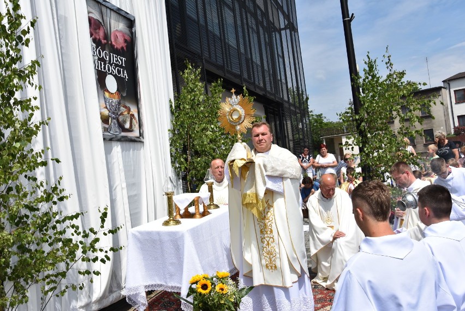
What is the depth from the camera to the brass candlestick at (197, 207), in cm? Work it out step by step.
Edges: (198, 196), (197, 218)
Real size across the line of sight ≈ 26.6 cm
Size in the image = √((198 - 197)² + (218 - 196)²) = 22 px
Focal length ≈ 400 px
Distance = focal length × real size / size in the image = 400 × 26.6 / 22 = 483.6 cm
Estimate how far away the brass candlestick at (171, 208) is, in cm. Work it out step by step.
Edges: (171, 191), (171, 226)
Real size across the line of sight ≈ 39.1 cm
Size in the image = 226 - 191 = 35 px
Distance = focal length × real size / size in the image = 400 × 39.1 / 35 = 446.9 cm
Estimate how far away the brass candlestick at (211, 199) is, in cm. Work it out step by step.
Edges: (207, 181), (214, 209)
Real size across the line of sight ≈ 38.6 cm
Size in the image = √((214 - 207)² + (209 - 181)²) = 29 px
Distance = focal length × real size / size in the image = 400 × 38.6 / 29 = 532.4 cm
